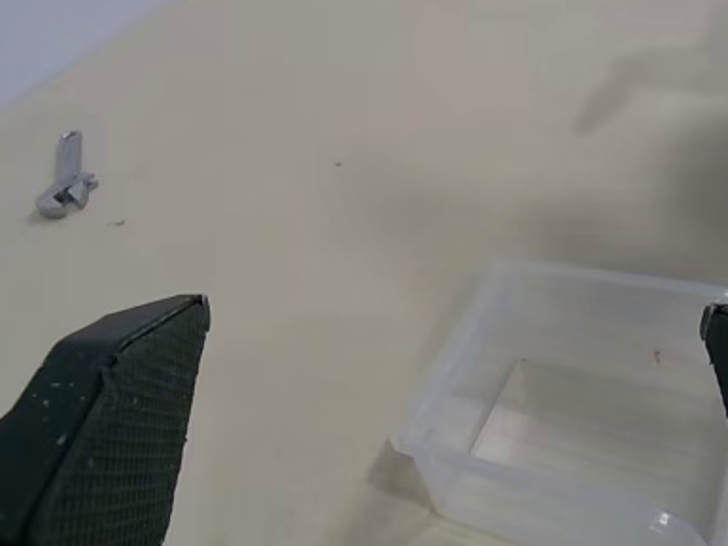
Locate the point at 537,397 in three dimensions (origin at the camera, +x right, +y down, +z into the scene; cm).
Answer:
(6.5, 4.7, 27.4)

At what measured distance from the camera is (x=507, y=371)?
28.7 centimetres

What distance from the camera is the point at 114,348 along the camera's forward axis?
7.5cm

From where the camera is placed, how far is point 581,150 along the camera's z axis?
420 mm

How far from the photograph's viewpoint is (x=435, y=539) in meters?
0.24

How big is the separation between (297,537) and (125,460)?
19.2 centimetres

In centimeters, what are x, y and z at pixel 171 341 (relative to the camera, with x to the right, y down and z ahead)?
(-2.3, 0.8, 8.9)

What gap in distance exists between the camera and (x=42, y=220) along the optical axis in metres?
0.50

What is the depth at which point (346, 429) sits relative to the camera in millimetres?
284

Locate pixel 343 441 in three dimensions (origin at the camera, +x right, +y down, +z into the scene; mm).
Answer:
(-8, 63, 281)

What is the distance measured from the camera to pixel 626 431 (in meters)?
0.25

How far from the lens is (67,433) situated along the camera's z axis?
66mm

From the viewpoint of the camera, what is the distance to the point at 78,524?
0.214 ft

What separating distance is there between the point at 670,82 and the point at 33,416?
0.47 m
